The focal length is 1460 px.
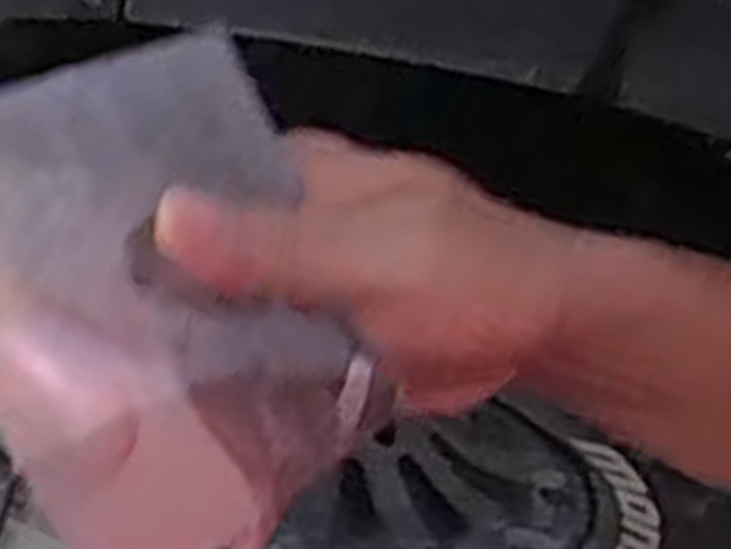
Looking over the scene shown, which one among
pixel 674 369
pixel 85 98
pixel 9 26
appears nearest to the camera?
pixel 85 98

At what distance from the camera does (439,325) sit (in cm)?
37.3

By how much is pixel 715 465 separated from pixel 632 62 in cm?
42.3

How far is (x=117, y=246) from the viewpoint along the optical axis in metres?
0.370

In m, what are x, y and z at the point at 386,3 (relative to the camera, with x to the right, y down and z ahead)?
(0.012, -0.154, 0.827)

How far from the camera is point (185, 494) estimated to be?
39.2cm

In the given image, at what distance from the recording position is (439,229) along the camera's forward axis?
0.370 metres

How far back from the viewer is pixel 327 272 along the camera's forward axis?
0.360m

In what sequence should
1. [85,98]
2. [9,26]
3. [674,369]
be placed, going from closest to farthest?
[85,98] → [674,369] → [9,26]

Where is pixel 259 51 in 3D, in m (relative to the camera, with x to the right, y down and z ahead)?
(-0.065, -0.137, 0.890)

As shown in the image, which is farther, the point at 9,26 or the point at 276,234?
the point at 9,26

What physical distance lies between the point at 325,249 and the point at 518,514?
1.050 m

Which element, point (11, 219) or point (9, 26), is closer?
point (11, 219)

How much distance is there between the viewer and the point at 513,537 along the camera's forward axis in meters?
1.405

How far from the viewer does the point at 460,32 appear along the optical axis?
2.769 feet

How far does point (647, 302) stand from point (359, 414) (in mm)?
92

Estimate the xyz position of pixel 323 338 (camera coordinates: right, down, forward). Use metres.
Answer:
(-0.011, 0.017, 0.383)

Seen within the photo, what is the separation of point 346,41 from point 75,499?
1.724 ft

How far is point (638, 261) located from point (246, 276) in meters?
0.132

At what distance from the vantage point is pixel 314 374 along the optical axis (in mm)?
388

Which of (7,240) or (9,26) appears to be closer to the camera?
(7,240)

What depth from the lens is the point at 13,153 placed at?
0.357 meters

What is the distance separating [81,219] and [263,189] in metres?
0.047
